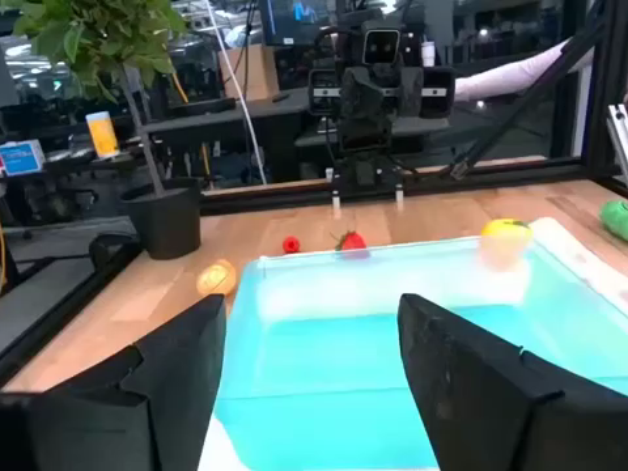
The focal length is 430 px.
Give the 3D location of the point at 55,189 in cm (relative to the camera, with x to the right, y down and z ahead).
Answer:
(-225.4, -40.6, 348.8)

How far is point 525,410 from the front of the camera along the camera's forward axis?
61mm

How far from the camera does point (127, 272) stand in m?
0.584

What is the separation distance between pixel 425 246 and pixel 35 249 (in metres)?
3.460

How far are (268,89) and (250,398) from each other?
45.88 inches

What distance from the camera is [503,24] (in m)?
3.454

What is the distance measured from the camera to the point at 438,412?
8.6 centimetres

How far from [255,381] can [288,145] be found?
808 mm

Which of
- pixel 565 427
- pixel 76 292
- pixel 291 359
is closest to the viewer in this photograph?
pixel 565 427

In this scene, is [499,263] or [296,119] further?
[296,119]

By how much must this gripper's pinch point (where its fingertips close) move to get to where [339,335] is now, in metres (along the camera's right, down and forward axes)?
(0.022, 0.072, 0.284)

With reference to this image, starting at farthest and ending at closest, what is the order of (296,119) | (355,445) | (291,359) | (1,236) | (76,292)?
1. (1,236)
2. (296,119)
3. (76,292)
4. (291,359)
5. (355,445)

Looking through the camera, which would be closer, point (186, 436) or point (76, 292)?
point (186, 436)

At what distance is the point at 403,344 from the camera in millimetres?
103

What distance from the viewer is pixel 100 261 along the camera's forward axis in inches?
24.80

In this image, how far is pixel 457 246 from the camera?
0.398m

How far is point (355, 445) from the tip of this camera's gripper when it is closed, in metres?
0.174

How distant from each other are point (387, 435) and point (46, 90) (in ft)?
12.795

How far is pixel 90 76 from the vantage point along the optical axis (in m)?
0.487

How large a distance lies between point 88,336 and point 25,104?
3.681 meters

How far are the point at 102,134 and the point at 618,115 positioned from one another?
78.39 inches

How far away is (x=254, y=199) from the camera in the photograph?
0.797 m

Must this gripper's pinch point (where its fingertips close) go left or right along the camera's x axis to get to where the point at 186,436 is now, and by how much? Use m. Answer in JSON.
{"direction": "left", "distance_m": 0.023}

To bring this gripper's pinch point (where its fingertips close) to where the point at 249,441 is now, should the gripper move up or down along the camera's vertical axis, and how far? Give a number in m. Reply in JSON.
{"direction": "down", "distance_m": 0.102}

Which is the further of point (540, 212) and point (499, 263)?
point (540, 212)

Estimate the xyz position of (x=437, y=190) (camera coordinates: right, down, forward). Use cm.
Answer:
(20.9, -7.7, 74.9)

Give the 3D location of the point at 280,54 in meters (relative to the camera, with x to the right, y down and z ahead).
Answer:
(-0.106, -0.557, 1.301)
